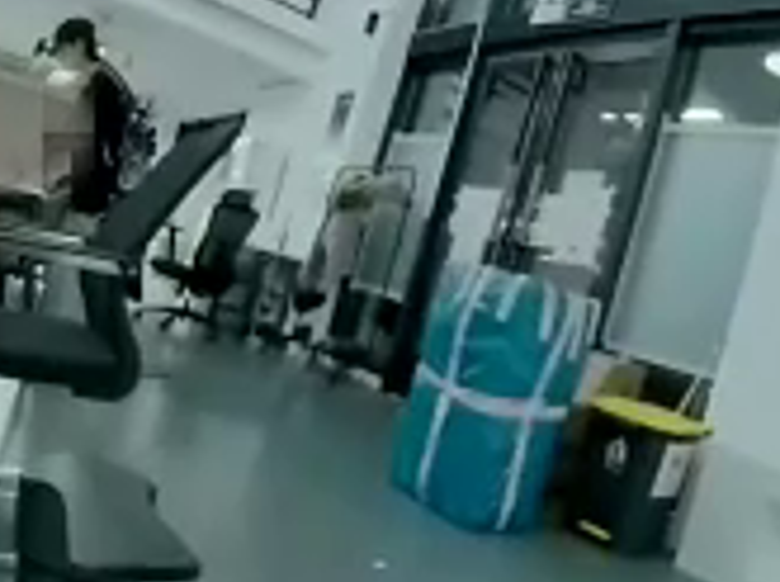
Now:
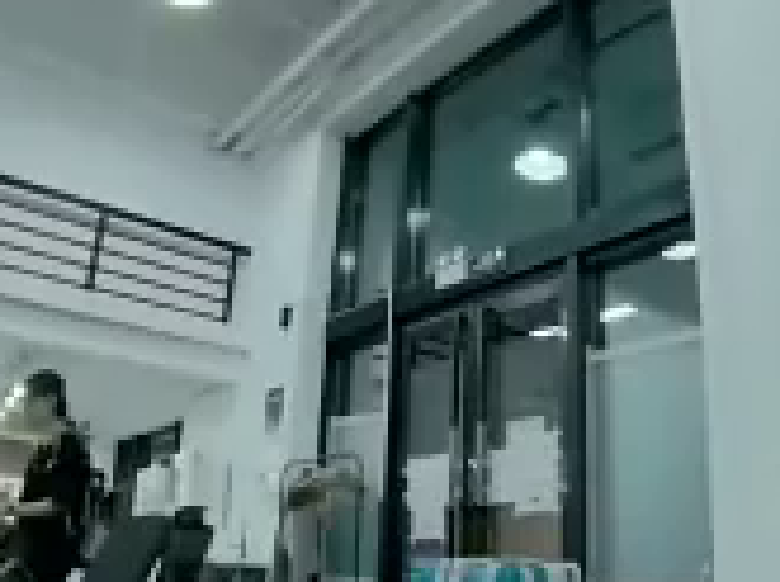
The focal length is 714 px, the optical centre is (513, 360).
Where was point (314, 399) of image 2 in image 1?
[383, 111]
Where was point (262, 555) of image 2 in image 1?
[300, 249]
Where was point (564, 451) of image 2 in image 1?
[615, 211]
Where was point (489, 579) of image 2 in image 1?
[512, 291]
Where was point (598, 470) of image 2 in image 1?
[641, 236]
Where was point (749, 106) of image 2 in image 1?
out of view
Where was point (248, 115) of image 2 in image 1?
out of view
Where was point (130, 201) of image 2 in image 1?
out of view
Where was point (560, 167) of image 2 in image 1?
out of view
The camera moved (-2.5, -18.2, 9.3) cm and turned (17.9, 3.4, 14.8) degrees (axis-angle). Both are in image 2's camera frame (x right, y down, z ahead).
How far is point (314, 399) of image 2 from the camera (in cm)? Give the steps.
In image 1: (383, 111)
Lens distortion: too large to triangulate
Estimated depth: about 564.3 cm
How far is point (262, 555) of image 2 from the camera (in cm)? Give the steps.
In image 1: (300, 249)
Lens distortion: too large to triangulate
Estimated depth: about 527.6 cm
